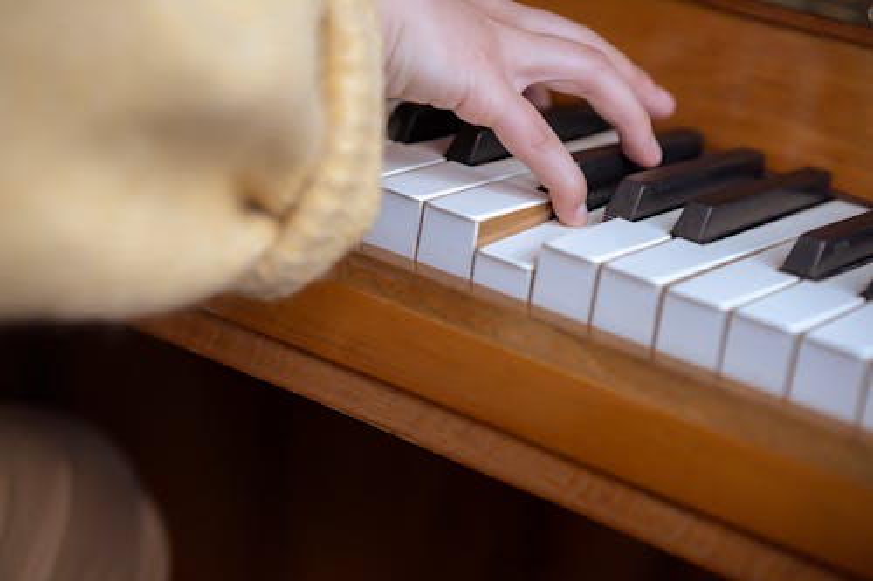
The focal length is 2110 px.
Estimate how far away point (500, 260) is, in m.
0.742
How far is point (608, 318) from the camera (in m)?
0.720
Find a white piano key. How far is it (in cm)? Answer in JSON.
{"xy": [680, 264], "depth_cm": 73.3}
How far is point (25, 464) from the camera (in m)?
0.846
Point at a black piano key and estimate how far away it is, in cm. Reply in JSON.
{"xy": [751, 205], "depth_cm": 79.2}
